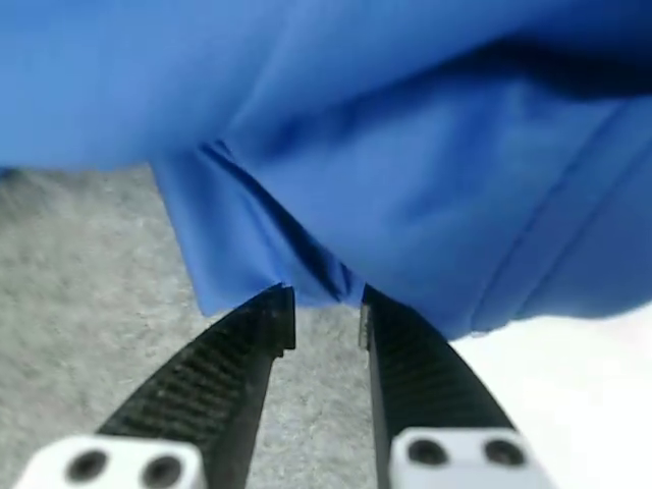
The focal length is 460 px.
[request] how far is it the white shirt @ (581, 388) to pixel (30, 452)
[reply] Just about 21 cm.
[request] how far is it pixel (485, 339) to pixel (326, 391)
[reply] Just about 6 cm.
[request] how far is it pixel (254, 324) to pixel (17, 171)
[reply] Just about 8 cm.
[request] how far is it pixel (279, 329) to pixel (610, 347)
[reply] Just about 11 cm.
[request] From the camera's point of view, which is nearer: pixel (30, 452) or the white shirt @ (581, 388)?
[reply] Should be the white shirt @ (581, 388).
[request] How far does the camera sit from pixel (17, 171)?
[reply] I'd say 13 cm.
